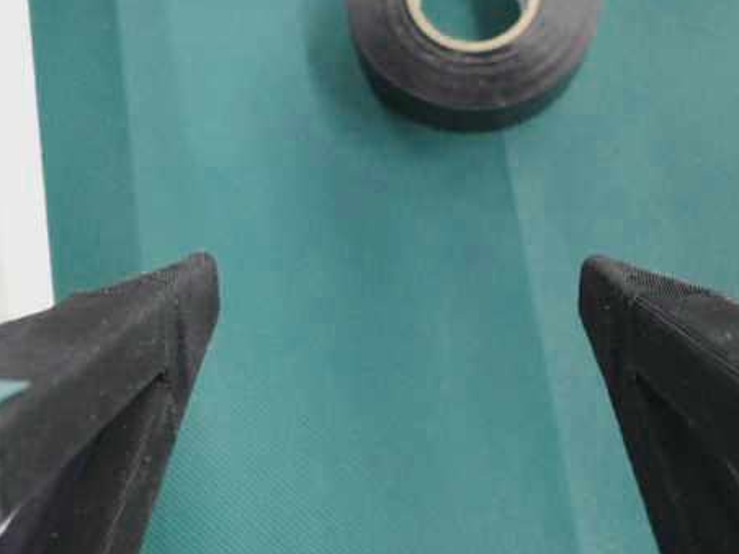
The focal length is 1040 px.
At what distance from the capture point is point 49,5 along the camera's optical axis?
30.8cm

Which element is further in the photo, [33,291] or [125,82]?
[125,82]

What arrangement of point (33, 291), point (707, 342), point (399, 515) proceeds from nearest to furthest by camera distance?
1. point (707, 342)
2. point (33, 291)
3. point (399, 515)

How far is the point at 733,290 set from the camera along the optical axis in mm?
282

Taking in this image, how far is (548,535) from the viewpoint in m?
0.269

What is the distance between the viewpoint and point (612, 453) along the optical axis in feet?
0.896

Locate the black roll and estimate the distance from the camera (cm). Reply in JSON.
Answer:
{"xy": [471, 0], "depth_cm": 30.5}

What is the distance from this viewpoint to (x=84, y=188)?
0.294 metres

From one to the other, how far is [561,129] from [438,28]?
1.84 inches

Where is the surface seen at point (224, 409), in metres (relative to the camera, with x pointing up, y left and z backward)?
(-0.035, 0.039, -0.279)

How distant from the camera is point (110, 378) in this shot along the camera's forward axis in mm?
124

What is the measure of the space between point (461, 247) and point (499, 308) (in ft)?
0.065

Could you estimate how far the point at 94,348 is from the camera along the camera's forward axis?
123 millimetres

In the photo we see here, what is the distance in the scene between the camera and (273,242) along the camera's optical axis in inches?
11.39

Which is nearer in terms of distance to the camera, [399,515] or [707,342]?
[707,342]

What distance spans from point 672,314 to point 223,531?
0.569ft

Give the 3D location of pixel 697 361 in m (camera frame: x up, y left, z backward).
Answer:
(-0.009, -0.037, -0.116)
